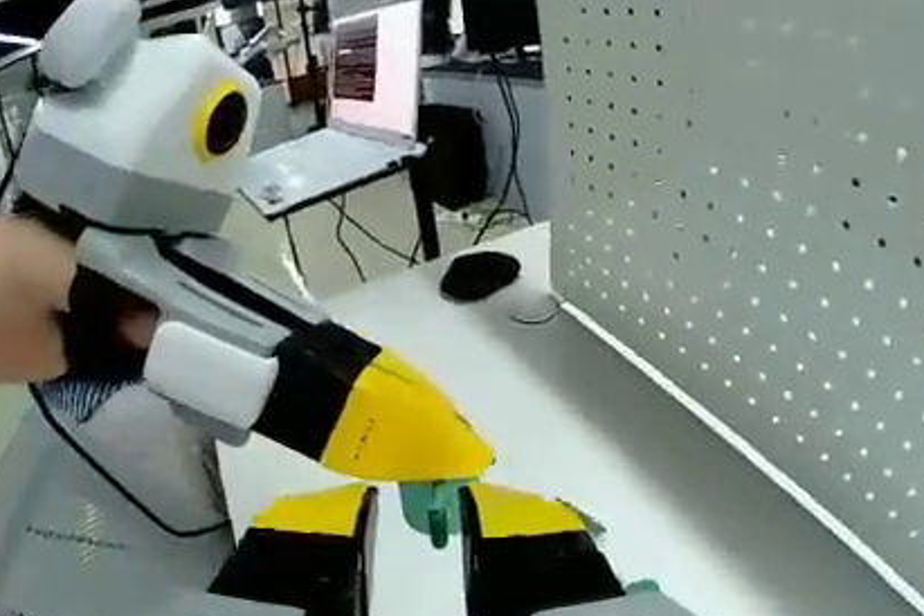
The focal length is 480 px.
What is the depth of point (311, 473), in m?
0.356
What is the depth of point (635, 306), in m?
0.391
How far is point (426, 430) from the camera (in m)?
0.121
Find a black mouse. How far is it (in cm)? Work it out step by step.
Position in the image: (475, 277)
Endpoints: (444, 277), (515, 277)
Size in pixels = 515 − 444 = 71 px
Physical size ≈ 8.7 cm
Depth = focal length × physical size ÷ size in pixels = 480 × 8.7 ÷ 71 = 58.8 cm
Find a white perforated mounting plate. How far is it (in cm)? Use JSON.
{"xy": [754, 255], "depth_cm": 25.6}
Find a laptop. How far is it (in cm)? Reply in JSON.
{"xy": [374, 75], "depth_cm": 76.3}
